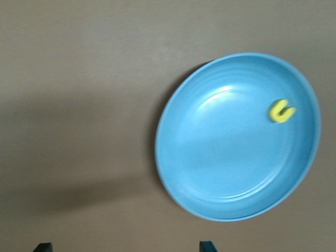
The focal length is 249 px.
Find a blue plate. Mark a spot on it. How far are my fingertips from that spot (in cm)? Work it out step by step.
Where the fingertips would meet: pixel (126, 245), depth ≈ 16.4 cm
Blue plate: pixel (225, 167), depth ≈ 31.2 cm
Forward = object depth − fingertip depth = 31.2 − 16.4 = 14.8 cm
Right of the fingertips ≈ 11.4 cm
Down from the fingertips ≈ -4.4 cm
Distance = √(forward² + right² + down²) = √(14.8² + 11.4² + (-4.4)²) = 19.2 cm
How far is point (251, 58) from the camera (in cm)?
26.2
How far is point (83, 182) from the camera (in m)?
0.298
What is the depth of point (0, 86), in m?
0.257
